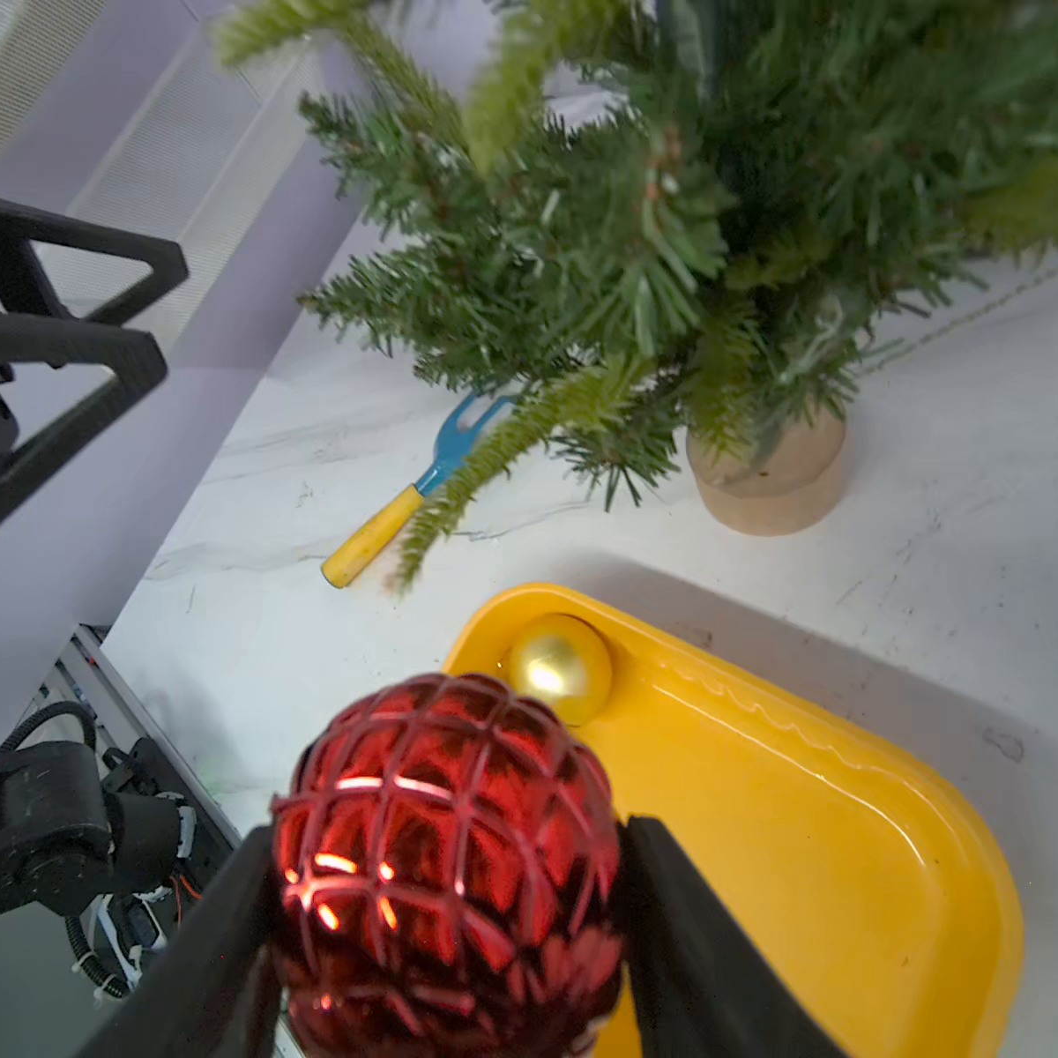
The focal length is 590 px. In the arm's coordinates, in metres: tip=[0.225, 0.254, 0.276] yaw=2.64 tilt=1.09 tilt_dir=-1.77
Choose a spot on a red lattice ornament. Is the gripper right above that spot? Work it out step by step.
Red lattice ornament: at (445, 839)
Going straight down, the gripper lands at: (453, 858)
Offset right in the picture ≈ 0.013 m
Offset up in the picture ≈ 0.001 m
Picture right, in the arm's axes = (cos(yaw), sin(yaw)) = (cos(2.64), sin(2.64)) = (-0.877, 0.481)
Picture up, in the arm's axes = (-sin(yaw), cos(yaw)) = (-0.481, -0.877)
Move = offset right × picture right + offset up × picture up = 0.013 × (-0.877, 0.481) + 0.001 × (-0.481, -0.877) = (-0.012, 0.005) m
Goal = tip + move = (0.225, 0.254) + (-0.012, 0.005) = (0.213, 0.259) m
Length of the move = √((-0.012)² + 0.005²) = 0.013 m
Lined up (within 0.02 m)? 0.013 < 0.02, so yes
